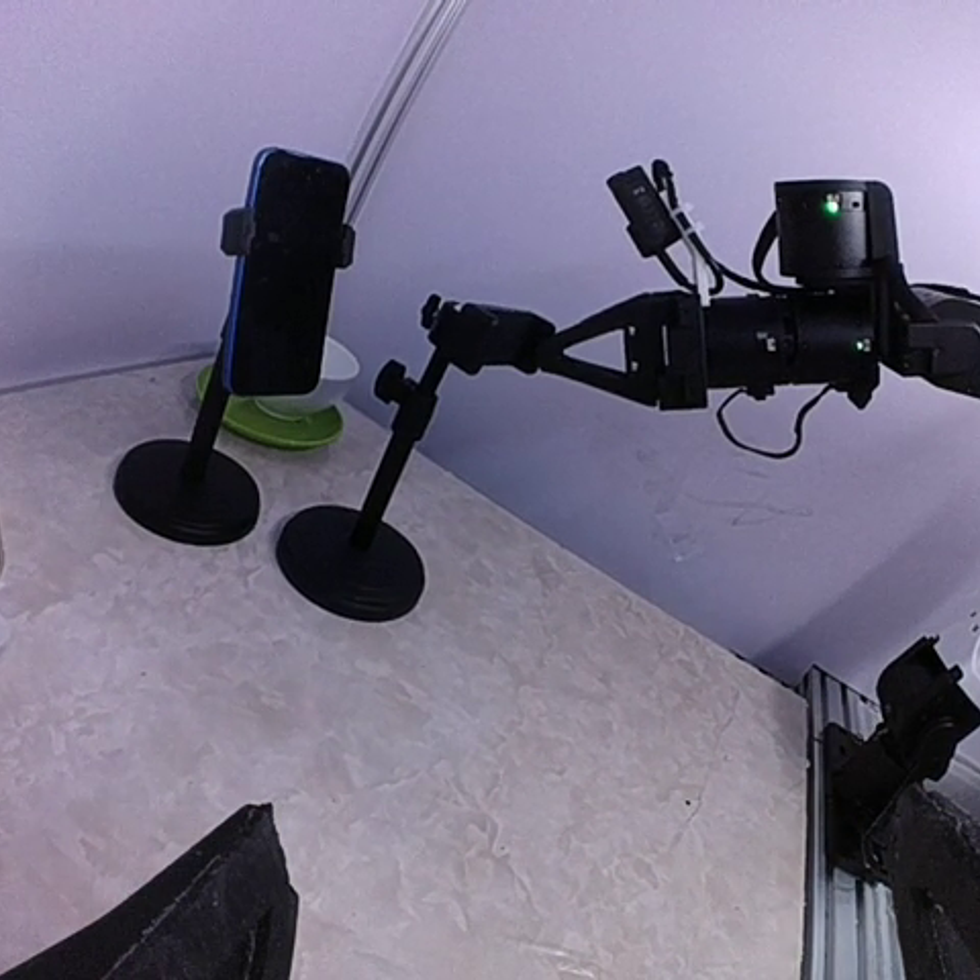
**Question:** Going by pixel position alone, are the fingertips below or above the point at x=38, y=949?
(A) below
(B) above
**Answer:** B

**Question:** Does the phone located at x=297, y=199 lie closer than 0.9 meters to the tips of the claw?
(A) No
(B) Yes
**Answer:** B

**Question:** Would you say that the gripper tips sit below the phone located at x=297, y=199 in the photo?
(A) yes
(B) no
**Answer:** A

